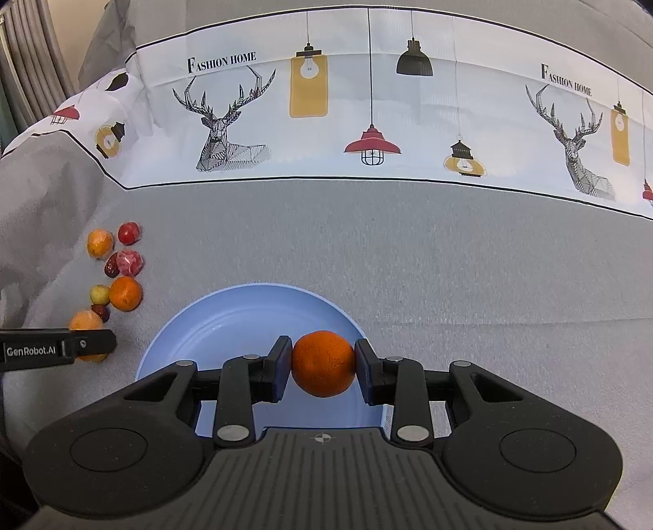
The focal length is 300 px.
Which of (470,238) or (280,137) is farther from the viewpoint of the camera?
(280,137)

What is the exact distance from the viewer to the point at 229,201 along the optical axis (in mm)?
380

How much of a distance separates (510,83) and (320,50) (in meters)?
0.31

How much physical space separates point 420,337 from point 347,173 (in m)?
0.24

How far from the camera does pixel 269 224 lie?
0.34 m

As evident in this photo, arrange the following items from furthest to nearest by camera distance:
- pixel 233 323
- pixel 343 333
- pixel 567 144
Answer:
pixel 567 144 → pixel 233 323 → pixel 343 333

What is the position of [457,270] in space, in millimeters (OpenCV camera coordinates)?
(134, -3, 286)

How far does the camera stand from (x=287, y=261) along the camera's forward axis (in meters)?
0.31

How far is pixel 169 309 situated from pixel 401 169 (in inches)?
13.23

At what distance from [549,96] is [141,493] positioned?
62.3 cm

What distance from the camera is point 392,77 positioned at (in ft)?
1.28

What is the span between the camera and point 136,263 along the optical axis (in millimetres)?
302

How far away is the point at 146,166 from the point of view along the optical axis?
0.45 m

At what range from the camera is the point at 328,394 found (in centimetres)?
13.2

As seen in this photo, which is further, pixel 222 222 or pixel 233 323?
pixel 222 222

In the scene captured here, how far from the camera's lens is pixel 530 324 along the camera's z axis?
0.24 m

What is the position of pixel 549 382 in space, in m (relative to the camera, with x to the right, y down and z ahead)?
(0.198, 0.097, 0.201)

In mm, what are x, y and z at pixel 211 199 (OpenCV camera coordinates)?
(-153, -99, 385)

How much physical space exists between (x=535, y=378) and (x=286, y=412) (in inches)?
8.38

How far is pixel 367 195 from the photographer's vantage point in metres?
0.36

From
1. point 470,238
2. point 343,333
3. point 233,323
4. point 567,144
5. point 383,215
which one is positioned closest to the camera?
point 343,333

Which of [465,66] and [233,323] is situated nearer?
[233,323]

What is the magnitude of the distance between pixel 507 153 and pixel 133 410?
0.52 m
